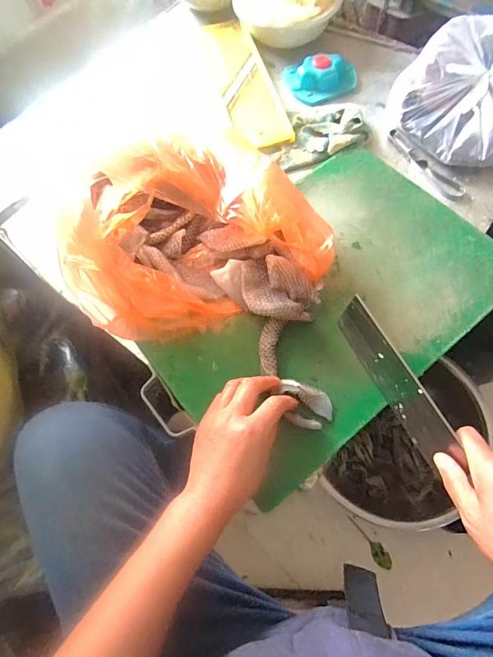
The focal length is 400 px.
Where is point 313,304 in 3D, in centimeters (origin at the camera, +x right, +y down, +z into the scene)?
(8.6, -3.1, 50.8)

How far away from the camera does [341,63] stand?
0.695 meters

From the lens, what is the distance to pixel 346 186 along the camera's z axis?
596mm

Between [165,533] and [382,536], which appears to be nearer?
[165,533]

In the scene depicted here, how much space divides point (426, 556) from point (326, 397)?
0.501m

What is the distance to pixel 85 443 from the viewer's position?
0.396 metres

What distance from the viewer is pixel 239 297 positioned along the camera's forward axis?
522mm

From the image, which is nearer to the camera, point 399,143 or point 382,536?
point 399,143

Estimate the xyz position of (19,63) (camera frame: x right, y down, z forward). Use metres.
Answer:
(-0.571, -0.667, 0.998)

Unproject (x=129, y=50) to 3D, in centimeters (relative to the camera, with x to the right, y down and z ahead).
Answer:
(-24.4, -58.3, 82.9)

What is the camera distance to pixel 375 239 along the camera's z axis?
557 mm

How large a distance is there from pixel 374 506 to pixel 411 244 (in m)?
0.524

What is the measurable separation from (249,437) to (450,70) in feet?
2.015

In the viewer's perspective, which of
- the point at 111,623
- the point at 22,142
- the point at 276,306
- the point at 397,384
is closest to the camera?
the point at 111,623

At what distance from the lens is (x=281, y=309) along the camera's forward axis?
1.570ft

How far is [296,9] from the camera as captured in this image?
693mm

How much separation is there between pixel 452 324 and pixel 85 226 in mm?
440

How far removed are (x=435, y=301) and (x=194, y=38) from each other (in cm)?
70.0

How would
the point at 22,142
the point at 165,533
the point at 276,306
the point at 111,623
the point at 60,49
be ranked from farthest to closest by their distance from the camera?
the point at 60,49
the point at 22,142
the point at 276,306
the point at 165,533
the point at 111,623

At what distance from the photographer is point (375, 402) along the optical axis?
0.464m

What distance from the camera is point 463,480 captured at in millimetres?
356

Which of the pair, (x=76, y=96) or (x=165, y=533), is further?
(x=76, y=96)

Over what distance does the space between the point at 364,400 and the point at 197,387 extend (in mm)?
200
